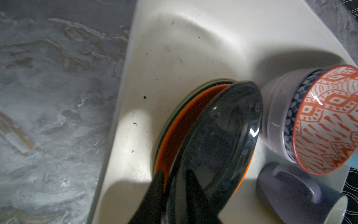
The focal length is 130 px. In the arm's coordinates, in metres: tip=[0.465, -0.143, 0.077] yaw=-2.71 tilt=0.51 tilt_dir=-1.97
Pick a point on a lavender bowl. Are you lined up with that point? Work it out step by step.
Lavender bowl: pixel (275, 116)
Where the gripper would land: (155, 144)
Offset right in the image ≈ 0.129 m
Offset up in the image ≈ 0.032 m
Image right, in the arm's axes = (cos(yaw), sin(yaw)) = (cos(-2.71), sin(-2.71)) = (-0.908, -0.418)
Image up, in the arm's axes = (-sin(yaw), cos(yaw)) = (0.418, -0.908)
Move = offset right · image right + offset up · image up = 0.129 · (-0.908, -0.418) + 0.032 · (0.418, -0.908) = (-0.104, -0.083) m
Target = tip + move = (0.465, -0.143) + (-0.104, -0.083) = (0.361, -0.226) m
Length of the move = √((-0.104)² + (-0.083)²) = 0.133 m
Lined up (within 0.02 m)? 0.133 ≥ 0.02, so no
